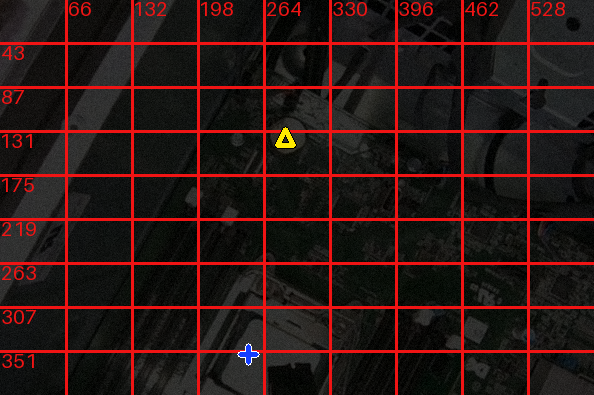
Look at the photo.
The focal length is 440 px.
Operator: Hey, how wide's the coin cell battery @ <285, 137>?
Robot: 2 cm
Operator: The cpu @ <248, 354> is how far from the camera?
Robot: 23 cm
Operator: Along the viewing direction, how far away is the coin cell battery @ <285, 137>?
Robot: 24 cm
